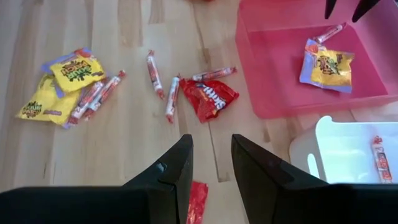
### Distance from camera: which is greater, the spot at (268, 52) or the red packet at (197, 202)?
the spot at (268, 52)

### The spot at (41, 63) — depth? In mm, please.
about 326 mm

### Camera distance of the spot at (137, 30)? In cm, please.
about 35.9 cm

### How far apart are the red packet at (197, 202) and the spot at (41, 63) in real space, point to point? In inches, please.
about 12.9 in

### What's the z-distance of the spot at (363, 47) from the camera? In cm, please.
about 36.9 cm

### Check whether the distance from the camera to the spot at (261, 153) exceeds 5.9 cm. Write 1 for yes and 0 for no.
1

